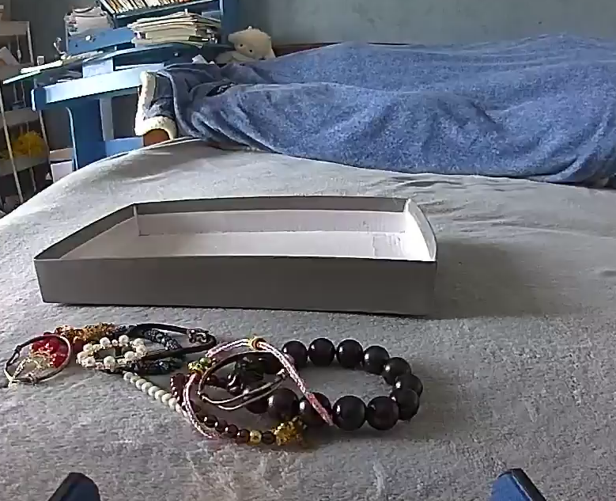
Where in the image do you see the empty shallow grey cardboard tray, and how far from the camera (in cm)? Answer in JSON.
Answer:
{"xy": [233, 283], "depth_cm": 31.3}

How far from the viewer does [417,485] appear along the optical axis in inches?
6.38

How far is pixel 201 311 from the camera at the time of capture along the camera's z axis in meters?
0.320

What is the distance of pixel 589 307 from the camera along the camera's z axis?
1.056 feet

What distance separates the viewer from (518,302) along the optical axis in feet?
1.080

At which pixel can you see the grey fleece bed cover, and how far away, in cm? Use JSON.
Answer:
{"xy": [572, 396], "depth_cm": 21.6}

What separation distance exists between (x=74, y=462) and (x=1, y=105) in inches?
92.71

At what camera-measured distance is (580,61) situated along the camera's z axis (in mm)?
1014

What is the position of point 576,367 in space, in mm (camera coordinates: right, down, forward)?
(154, 60, 243)

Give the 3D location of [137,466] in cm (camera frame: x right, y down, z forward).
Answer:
(-6.8, 8.4, 17.1)

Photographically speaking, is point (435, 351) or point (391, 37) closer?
point (435, 351)

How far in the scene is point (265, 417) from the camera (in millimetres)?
207

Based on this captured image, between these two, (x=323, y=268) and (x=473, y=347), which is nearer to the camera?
(x=473, y=347)

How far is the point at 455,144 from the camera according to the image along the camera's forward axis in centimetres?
103.1

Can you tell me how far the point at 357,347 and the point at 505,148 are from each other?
891 mm

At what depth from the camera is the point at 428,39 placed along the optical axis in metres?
1.747

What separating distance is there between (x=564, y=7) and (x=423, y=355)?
1941mm

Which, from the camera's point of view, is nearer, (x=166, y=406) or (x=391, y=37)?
(x=166, y=406)

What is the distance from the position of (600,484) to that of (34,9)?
2730 millimetres
